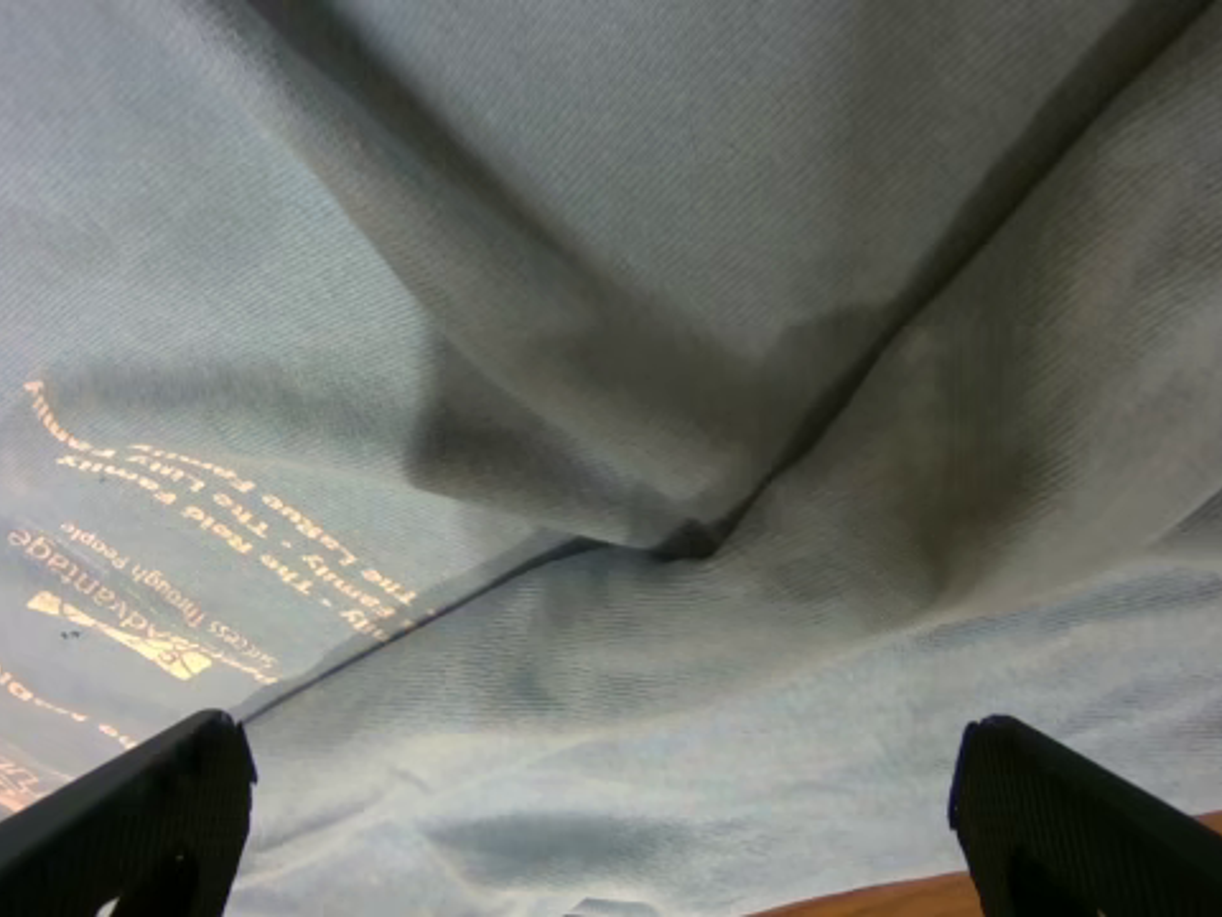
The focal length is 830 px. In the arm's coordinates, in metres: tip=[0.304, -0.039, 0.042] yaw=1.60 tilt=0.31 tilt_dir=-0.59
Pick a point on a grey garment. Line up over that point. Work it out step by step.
Grey garment: at (821, 345)
Going straight down, the gripper lands at: (655, 503)
Gap right in the image ≈ 0.021 m
Gap up in the image ≈ 0.028 m
Image right, in the arm's axes = (cos(yaw), sin(yaw)) = (cos(1.60), sin(1.60)) = (-0.029, 1.000)
Image up, in the arm's axes = (-sin(yaw), cos(yaw)) = (-1.000, -0.029)
Move = gap right * image right + gap up * image up = 0.021 * (-0.029, 1.000) + 0.028 * (-1.000, -0.029) = (-0.029, 0.020) m
Goal = tip + move = (0.304, -0.039) + (-0.029, 0.020) = (0.275, -0.019) m
Distance to move = sqrt((-0.029)^2 + 0.020^2) = 0.035 m
Lined up to begin with (within 0.02 m)? 0.035 >= 0.02, so no
